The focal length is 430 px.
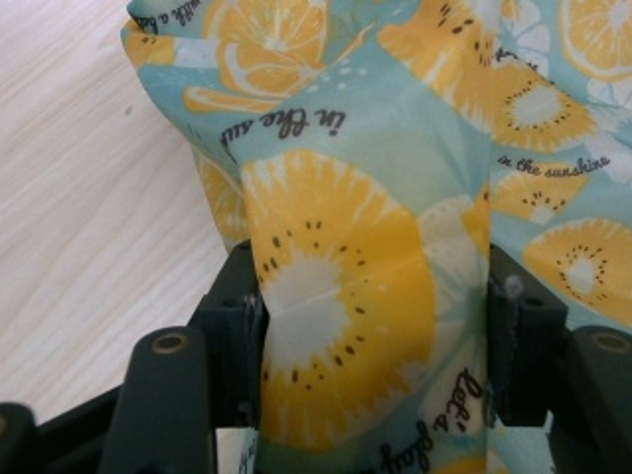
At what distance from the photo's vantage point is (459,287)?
0.255 feet

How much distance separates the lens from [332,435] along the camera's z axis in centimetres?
7.3

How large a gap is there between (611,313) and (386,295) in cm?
15.0

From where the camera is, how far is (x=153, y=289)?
19.1cm

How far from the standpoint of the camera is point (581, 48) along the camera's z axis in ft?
0.638

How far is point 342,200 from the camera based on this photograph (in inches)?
2.91

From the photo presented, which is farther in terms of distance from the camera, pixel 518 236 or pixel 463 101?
pixel 518 236

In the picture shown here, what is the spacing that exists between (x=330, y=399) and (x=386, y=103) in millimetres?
53

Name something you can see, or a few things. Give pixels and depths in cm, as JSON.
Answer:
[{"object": "bag", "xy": [354, 198], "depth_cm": 7.4}]

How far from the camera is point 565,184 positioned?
178mm

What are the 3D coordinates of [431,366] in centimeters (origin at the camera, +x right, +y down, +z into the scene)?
(2.0, 2.3, 7.5)

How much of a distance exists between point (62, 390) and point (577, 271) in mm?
225

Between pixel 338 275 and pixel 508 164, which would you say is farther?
pixel 508 164

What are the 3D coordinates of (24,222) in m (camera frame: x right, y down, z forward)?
(-0.133, -0.007, 0.198)

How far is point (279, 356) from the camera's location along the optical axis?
0.077 metres

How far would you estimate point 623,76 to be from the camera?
0.195 m

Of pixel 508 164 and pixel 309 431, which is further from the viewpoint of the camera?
pixel 508 164

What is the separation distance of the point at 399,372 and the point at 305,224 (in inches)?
1.20
